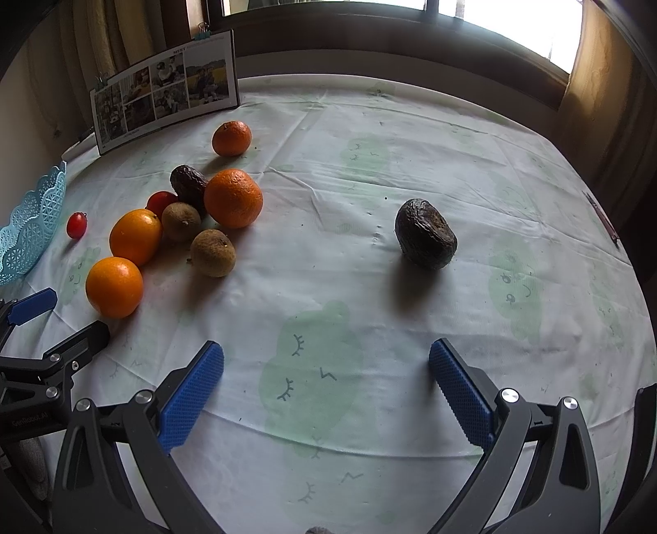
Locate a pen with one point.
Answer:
[602,218]

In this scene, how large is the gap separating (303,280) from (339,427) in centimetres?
7.6

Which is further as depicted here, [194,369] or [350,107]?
[350,107]

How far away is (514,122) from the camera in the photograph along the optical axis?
310 mm

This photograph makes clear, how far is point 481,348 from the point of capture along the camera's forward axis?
109 millimetres

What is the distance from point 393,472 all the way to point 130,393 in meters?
0.138

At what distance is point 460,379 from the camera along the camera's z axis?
0.077m

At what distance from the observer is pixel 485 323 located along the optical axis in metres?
0.117

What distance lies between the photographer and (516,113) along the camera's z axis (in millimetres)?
457

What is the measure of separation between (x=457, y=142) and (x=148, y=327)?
0.337 m

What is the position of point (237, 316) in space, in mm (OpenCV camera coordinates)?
(-46, 23, 123)

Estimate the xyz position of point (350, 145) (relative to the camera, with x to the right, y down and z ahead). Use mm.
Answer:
(23, -119, 220)

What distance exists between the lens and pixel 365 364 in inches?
4.27

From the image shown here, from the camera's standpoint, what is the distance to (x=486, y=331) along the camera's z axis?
4.49 inches

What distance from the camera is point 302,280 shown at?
0.442 feet

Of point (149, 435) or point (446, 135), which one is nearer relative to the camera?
point (149, 435)

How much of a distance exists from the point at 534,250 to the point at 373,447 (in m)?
0.178

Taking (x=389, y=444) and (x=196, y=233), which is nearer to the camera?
(x=389, y=444)
